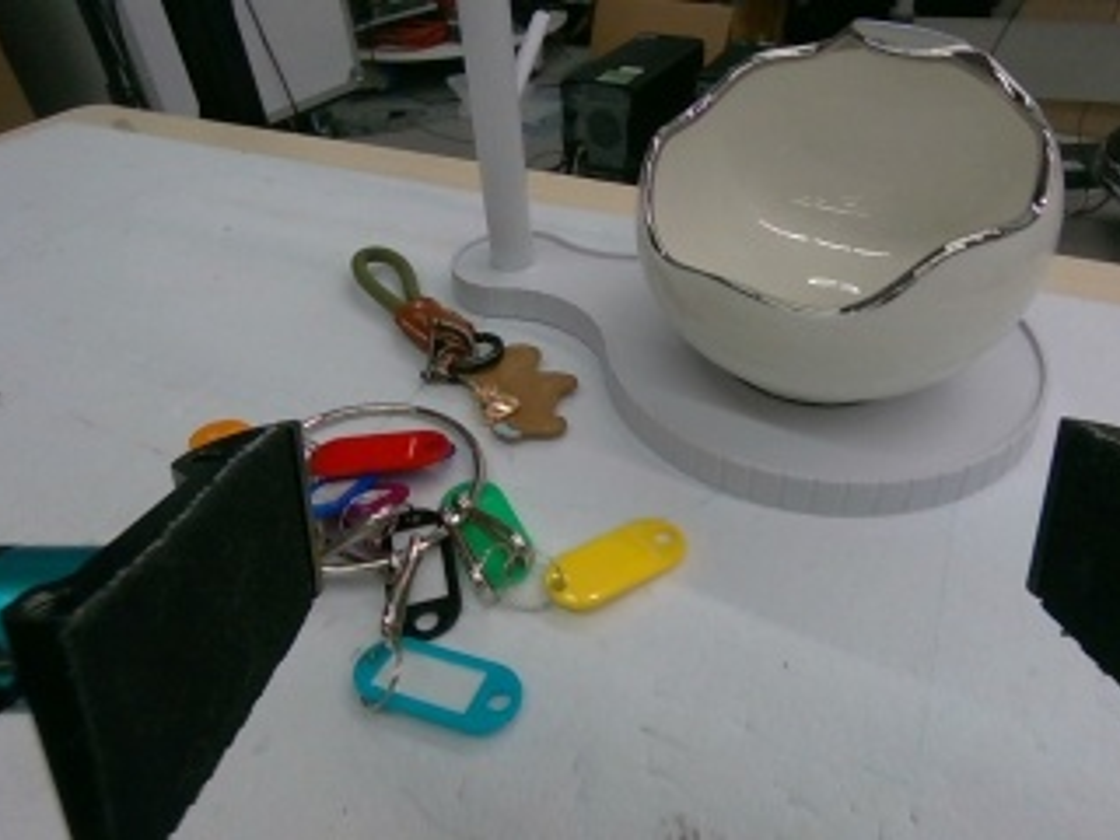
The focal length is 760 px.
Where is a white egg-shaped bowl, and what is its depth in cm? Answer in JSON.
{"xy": [852, 187], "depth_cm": 29.1}
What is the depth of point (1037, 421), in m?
0.266
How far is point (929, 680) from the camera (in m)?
0.202
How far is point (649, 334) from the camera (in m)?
0.305
